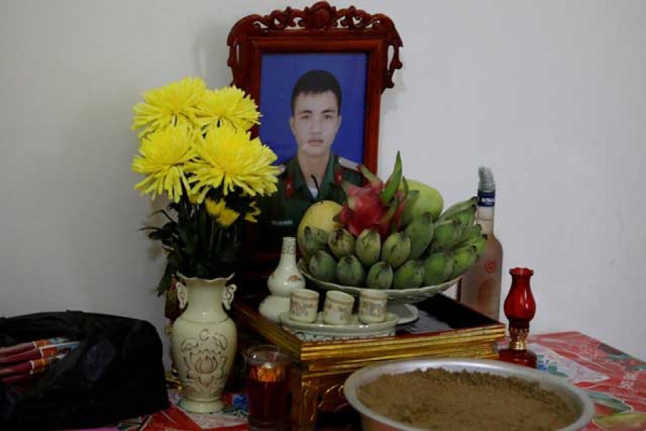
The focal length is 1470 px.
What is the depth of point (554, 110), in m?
3.000
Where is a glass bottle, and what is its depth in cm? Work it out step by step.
Location: (490, 258)
Opposite edges: (483, 313), (489, 168)
Span in pixels = sqrt((489 - 483)^2 + (313 - 168)^2) = 145 px
Physical span ≈ 27.2 cm
Distance from the camera = focal length * physical span / span in pixels = 1470 * 27.2 / 145 = 275.8 cm
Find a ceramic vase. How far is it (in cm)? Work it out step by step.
Location: (204, 343)
Opposite edges: (201, 411), (205, 279)
Span in pixels = sqrt((205 - 201)^2 + (411 - 279)^2) = 132 px
Physical span ≈ 21.4 cm
Distance from the camera = focal length * physical span / span in pixels = 1470 * 21.4 / 132 = 238.3 cm
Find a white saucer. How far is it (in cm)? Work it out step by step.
Location: (338, 330)
Opposite edges: (282, 325), (394, 329)
Span in pixels = sqrt((394 - 282)^2 + (329 - 325)^2) = 112 px
Physical span ≈ 17.9 cm
Distance from the camera = focal length * physical span / span in pixels = 1470 * 17.9 / 112 = 234.9 cm
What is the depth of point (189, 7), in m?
2.587
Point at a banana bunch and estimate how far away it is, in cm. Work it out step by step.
Location: (398, 251)
Opposite edges: (308, 263), (484, 239)
Span in pixels = sqrt((484 - 308)^2 + (263 - 239)^2) = 178 px
Physical span ≈ 29.6 cm
Distance from the camera = focal length * physical span / span in pixels = 1470 * 29.6 / 178 = 244.4 cm
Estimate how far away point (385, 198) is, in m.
2.471
